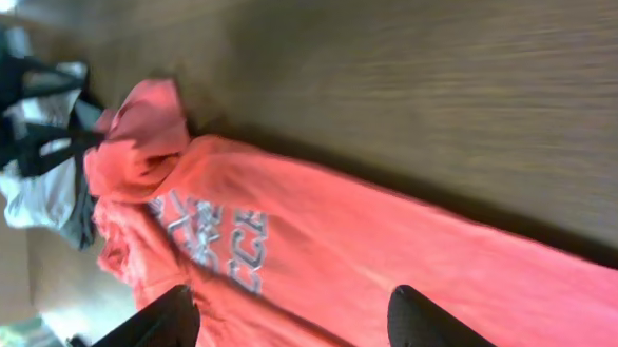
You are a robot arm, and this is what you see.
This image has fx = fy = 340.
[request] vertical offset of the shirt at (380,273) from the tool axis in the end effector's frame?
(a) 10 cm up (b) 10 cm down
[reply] (b)
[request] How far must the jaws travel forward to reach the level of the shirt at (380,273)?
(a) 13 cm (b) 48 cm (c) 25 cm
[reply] (a)
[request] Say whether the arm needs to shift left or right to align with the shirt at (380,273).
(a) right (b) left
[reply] (a)
